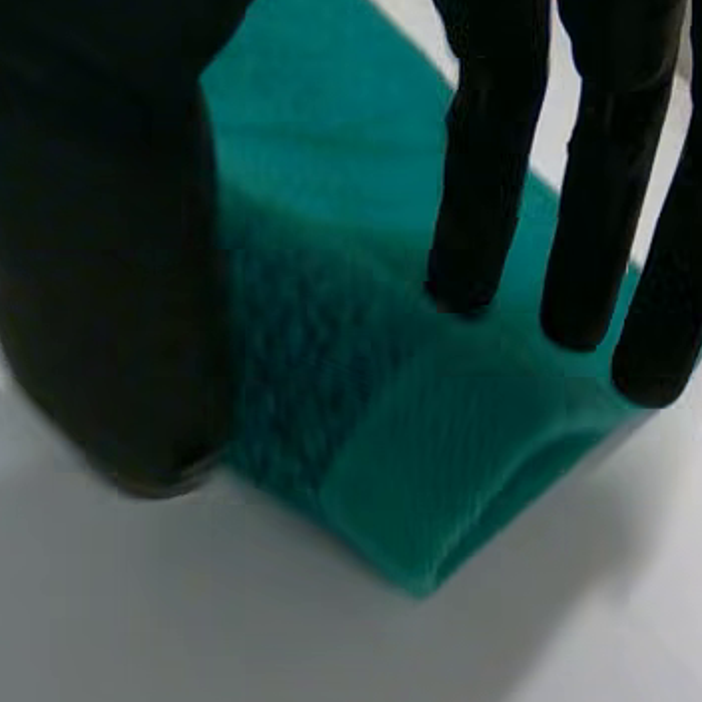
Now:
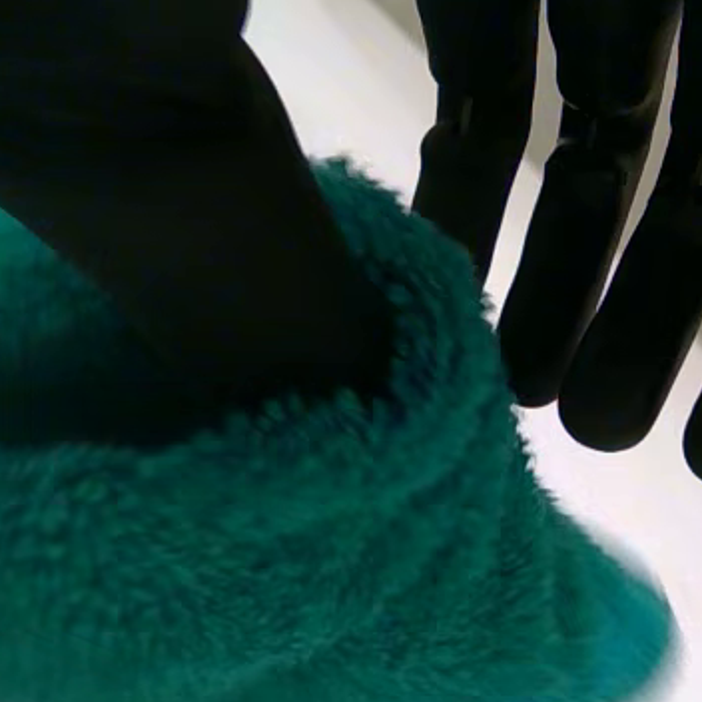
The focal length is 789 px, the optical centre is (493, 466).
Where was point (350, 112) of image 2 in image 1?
out of view
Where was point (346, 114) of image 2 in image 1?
out of view
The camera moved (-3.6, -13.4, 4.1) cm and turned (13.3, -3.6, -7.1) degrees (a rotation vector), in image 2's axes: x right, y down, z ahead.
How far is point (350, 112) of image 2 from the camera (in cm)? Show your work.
In image 1: out of view, so can't triangulate
Estimated depth ≈ 51.0 cm
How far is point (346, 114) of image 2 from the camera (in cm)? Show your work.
In image 1: out of view, so can't triangulate
Estimated depth ≈ 50.3 cm
